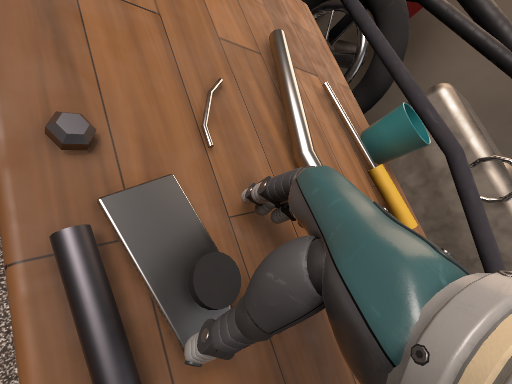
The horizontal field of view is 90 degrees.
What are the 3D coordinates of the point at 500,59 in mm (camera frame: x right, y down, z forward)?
(1096, -594, 1148)

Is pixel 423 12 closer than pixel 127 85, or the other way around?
pixel 127 85

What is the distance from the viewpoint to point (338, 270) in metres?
0.081

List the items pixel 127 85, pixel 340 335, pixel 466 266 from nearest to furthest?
pixel 340 335 → pixel 127 85 → pixel 466 266

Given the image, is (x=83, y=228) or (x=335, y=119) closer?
(x=83, y=228)

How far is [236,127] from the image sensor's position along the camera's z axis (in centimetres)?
28.7

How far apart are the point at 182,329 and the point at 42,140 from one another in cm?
15.0

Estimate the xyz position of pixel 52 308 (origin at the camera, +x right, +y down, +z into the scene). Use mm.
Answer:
(-107, 61, 135)

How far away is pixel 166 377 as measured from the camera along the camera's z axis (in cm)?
15.3

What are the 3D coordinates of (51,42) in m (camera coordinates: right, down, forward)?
(-0.154, -0.113, 0.193)

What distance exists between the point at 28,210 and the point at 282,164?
0.237m

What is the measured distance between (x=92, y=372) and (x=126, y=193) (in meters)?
0.102

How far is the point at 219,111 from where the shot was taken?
280 mm

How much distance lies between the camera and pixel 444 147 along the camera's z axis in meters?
0.985

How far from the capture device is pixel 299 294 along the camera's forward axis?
0.095 m

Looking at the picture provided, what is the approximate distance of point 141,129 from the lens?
211 millimetres

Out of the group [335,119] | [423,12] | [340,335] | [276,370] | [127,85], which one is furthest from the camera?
[423,12]

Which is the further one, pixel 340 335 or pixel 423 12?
pixel 423 12

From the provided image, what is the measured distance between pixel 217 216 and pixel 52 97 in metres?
0.145

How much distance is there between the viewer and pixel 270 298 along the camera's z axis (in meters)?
0.101

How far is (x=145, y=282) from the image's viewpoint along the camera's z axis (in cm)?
16.3

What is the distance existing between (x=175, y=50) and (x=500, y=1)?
266.3 centimetres
